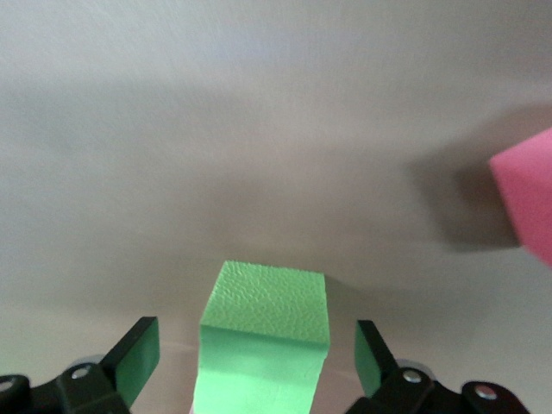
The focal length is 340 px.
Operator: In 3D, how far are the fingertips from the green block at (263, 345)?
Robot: The green block at (263, 345) is 13 mm away.
